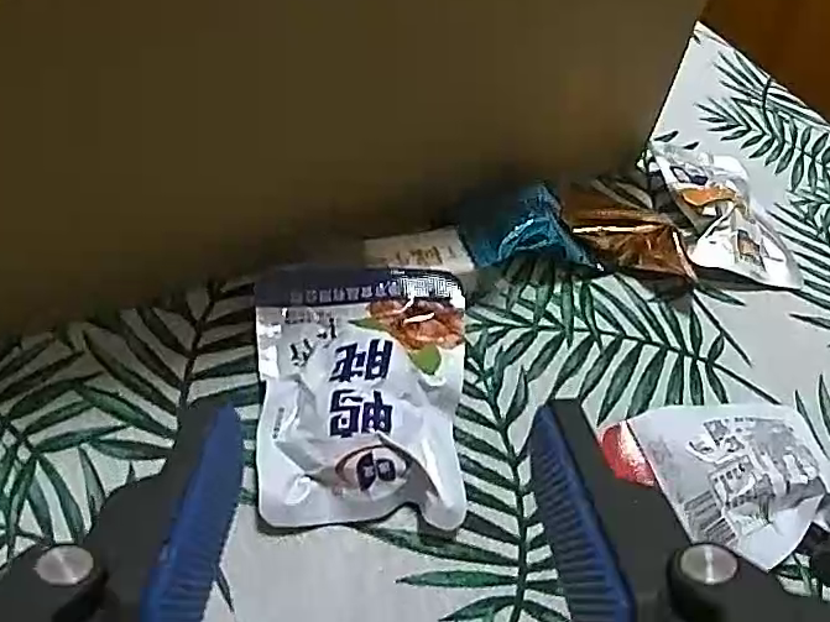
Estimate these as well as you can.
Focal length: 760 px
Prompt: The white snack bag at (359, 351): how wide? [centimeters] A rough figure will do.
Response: ~6 centimeters

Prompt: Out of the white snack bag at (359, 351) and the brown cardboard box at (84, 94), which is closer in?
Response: the brown cardboard box

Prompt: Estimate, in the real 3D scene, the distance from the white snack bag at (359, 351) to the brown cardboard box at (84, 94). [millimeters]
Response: ~108 millimeters

